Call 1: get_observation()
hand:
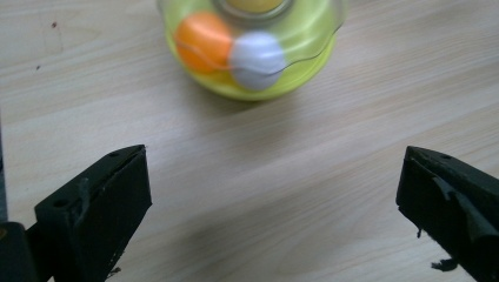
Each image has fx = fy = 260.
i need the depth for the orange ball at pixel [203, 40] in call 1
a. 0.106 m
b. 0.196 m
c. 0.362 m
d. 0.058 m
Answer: a
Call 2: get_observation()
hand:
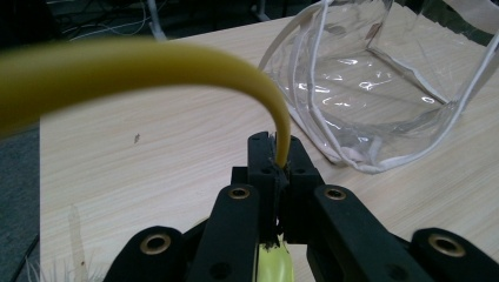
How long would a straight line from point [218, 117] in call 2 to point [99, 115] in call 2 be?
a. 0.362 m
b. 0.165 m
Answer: b
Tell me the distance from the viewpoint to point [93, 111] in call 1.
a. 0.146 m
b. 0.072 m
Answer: a
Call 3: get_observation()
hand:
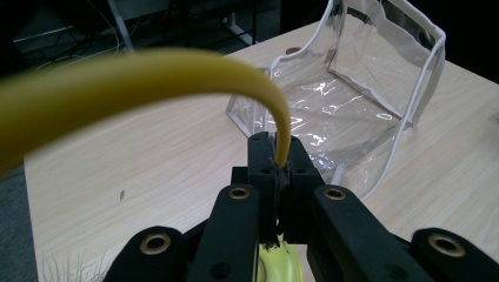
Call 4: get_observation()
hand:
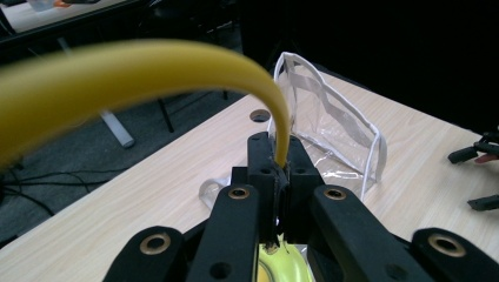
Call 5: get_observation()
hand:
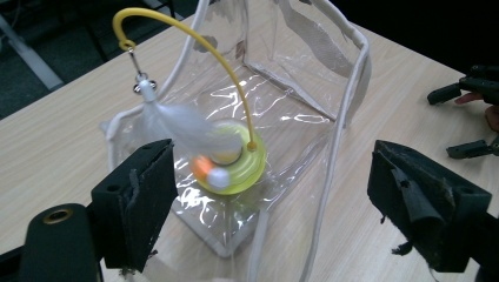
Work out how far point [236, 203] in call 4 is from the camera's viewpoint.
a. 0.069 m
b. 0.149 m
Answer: a
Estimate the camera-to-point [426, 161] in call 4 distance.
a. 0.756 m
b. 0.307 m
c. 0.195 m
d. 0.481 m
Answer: d
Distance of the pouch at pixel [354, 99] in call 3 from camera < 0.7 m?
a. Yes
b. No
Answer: a
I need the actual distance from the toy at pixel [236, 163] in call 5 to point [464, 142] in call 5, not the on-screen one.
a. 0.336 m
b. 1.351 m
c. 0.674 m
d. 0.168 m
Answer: a
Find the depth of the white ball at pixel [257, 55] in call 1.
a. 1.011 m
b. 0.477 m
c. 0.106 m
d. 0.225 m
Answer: c
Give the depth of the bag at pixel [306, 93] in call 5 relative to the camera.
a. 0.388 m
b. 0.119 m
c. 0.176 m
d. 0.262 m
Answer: a
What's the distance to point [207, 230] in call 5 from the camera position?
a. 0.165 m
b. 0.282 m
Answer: b
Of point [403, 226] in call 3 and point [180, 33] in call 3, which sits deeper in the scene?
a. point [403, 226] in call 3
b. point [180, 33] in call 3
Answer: b
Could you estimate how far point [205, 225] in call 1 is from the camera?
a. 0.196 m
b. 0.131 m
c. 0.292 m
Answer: b
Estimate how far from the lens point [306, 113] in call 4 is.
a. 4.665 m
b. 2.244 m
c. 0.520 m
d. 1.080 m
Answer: c
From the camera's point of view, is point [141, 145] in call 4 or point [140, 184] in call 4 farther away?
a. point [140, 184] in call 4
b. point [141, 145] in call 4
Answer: b
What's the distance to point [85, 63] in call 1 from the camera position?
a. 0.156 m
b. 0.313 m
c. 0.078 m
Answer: a
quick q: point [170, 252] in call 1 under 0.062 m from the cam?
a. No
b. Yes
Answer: a
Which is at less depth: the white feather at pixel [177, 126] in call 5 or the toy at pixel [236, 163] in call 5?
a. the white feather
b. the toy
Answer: a
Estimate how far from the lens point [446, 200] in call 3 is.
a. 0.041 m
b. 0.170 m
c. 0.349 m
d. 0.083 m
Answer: c
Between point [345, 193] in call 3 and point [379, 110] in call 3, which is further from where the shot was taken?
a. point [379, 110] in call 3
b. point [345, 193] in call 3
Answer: a
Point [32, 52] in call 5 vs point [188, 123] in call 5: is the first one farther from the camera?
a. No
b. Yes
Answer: b
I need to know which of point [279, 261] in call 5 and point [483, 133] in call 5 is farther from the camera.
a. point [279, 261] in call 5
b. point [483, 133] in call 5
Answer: b
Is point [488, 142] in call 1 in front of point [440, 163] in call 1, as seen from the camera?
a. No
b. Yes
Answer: a
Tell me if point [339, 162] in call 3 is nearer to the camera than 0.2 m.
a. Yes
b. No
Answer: b
